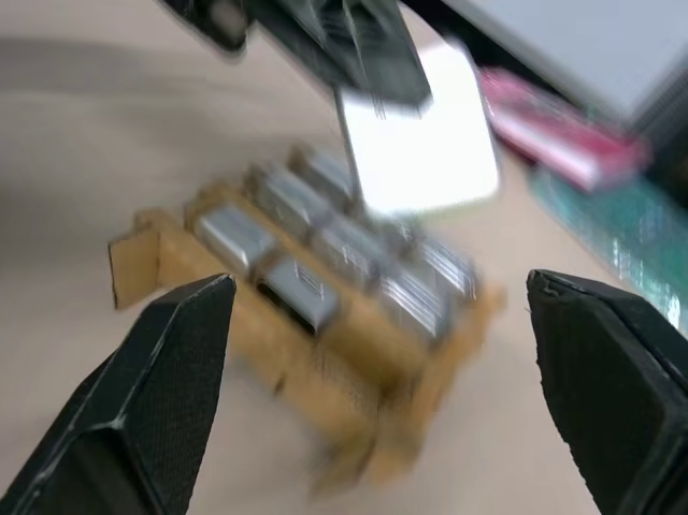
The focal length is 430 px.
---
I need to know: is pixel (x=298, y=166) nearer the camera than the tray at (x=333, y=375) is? Nope
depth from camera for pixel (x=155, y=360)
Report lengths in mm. 63 millimeters
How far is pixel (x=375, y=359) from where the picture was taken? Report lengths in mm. 226 millimeters
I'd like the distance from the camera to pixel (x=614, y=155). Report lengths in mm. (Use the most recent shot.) 460 millimeters
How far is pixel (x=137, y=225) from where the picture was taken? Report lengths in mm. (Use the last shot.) 206 millimeters
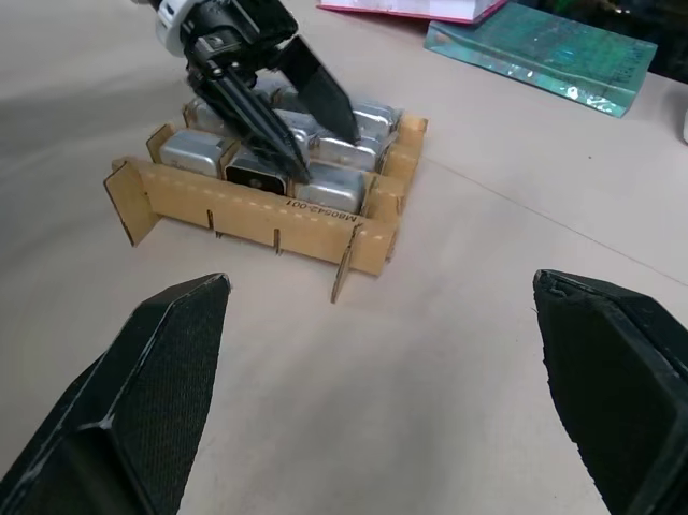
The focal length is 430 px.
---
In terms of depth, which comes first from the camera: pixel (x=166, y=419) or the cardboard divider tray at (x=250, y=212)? Pixel (x=166, y=419)
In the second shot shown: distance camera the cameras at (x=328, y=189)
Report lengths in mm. 260 millimeters
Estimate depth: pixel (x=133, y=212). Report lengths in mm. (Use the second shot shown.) 255 millimeters
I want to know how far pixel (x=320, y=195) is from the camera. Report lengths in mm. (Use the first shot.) 283 millimeters
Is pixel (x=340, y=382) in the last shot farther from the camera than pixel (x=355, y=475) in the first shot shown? Yep
